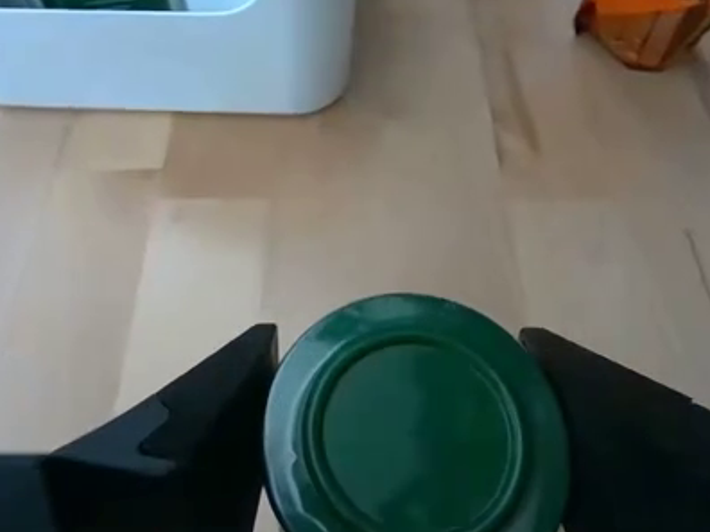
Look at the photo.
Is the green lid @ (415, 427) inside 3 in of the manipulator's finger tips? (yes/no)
Yes.
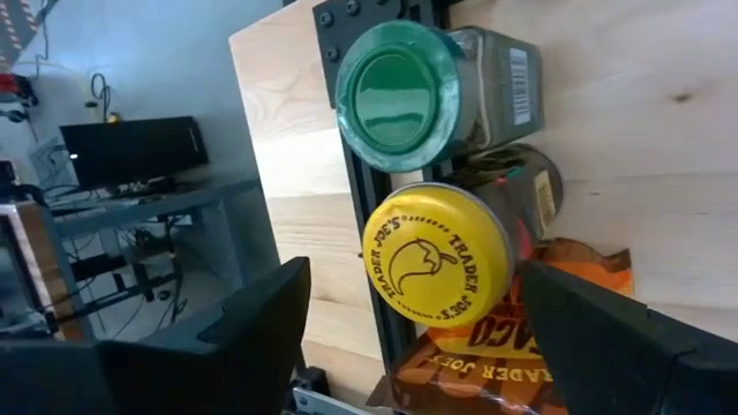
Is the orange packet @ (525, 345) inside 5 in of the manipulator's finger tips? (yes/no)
Yes.
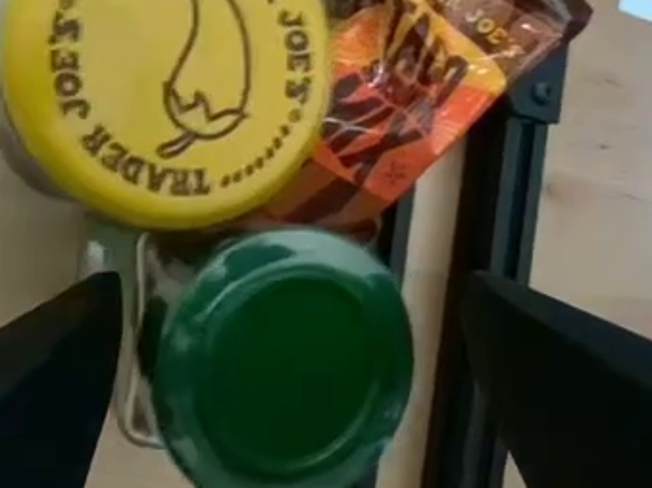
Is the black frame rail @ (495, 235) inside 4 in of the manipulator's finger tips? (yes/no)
No.
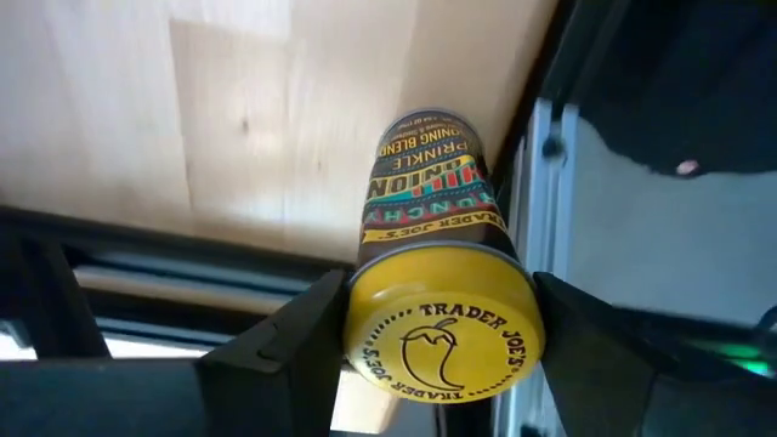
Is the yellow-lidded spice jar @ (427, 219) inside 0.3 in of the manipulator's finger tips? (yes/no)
No.
